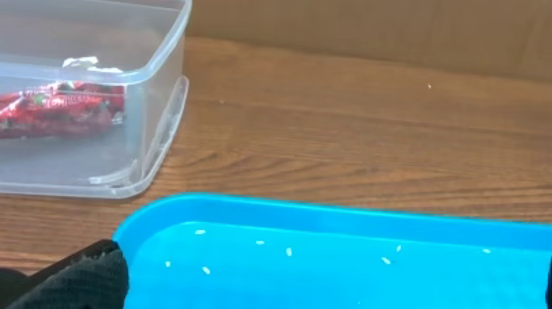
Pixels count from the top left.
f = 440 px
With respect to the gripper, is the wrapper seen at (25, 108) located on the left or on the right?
left
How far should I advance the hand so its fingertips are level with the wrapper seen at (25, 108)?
about 0.196m
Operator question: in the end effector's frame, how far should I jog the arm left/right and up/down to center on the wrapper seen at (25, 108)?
left 0.212m, down 0.058m
